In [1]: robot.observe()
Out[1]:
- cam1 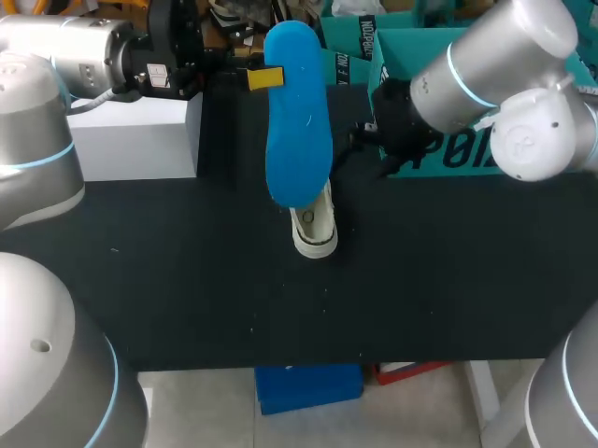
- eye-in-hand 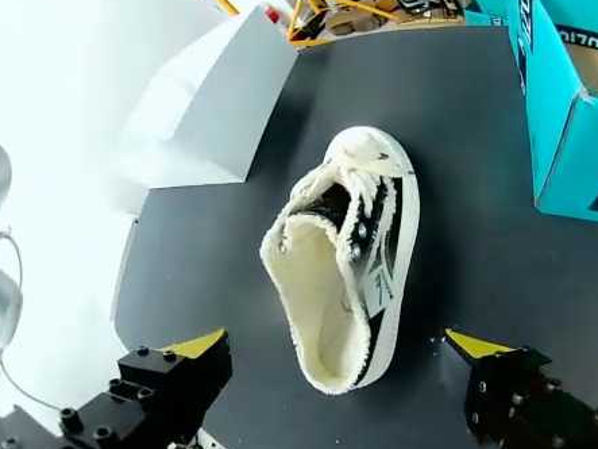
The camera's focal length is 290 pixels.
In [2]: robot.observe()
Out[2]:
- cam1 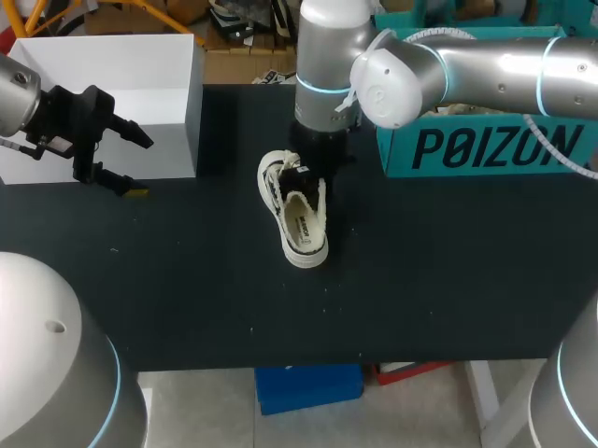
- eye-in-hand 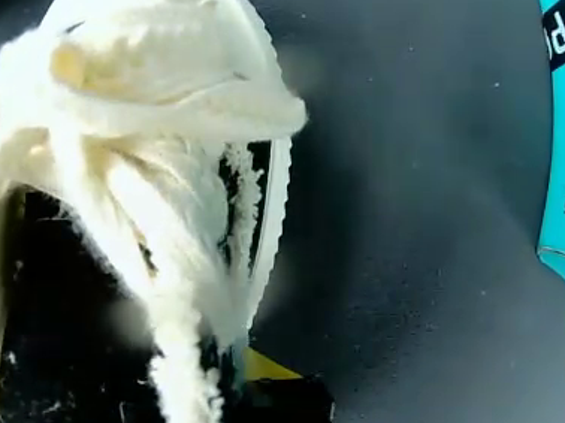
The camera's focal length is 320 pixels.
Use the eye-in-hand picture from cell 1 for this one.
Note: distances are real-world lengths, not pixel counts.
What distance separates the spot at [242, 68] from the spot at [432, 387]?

Around 0.479 m, point to point.

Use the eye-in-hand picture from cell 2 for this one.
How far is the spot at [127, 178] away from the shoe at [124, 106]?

Around 0.015 m.

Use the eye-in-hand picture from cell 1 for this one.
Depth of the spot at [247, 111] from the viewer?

I'd say 0.418 m.

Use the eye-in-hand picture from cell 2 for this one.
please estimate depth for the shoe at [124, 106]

0.057 m from the camera.

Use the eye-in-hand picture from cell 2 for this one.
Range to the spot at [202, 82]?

Its depth is about 0.070 m.

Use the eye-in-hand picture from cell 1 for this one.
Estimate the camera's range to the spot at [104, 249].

Estimated at 1.211 m.

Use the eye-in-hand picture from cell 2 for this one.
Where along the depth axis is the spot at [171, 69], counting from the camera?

It's roughly 0.064 m from the lens.

